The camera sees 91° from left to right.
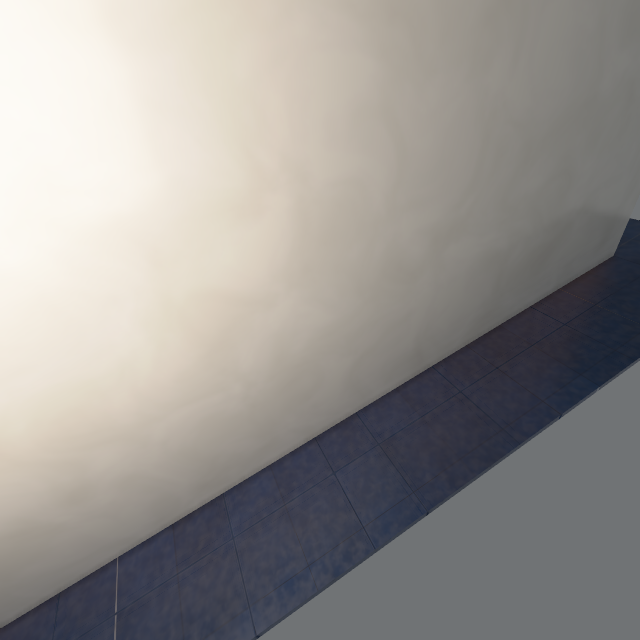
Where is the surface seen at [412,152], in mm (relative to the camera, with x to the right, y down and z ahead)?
(355, -643, 1204)

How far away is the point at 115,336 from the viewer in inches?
41.83

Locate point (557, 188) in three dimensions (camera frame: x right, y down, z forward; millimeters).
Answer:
(1299, -719, 1716)

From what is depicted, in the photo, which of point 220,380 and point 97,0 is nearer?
point 97,0

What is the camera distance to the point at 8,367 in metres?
0.966

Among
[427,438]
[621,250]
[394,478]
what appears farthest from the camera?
[621,250]

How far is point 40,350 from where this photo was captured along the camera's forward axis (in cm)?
98.1

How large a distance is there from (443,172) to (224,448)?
164.9cm

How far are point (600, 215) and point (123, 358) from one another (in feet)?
9.311

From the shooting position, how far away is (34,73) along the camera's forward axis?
0.688m

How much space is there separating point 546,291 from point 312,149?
211.1 cm

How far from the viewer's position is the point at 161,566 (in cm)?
158.9

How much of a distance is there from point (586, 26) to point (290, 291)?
159.7 centimetres

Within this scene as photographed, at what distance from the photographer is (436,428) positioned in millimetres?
1782

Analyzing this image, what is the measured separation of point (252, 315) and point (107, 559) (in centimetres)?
157.0

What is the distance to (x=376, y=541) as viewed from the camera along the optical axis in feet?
4.781

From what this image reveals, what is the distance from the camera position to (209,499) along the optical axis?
176.6 centimetres

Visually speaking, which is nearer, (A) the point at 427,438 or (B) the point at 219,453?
(B) the point at 219,453

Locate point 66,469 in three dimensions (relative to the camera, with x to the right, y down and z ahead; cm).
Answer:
(-100.8, 59.4, 124.7)

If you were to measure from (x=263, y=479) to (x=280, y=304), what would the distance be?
1.111m

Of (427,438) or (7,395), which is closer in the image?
(7,395)

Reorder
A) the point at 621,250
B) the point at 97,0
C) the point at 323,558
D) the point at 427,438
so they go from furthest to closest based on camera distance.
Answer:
1. the point at 621,250
2. the point at 427,438
3. the point at 323,558
4. the point at 97,0

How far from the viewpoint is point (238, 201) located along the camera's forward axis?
3.329ft
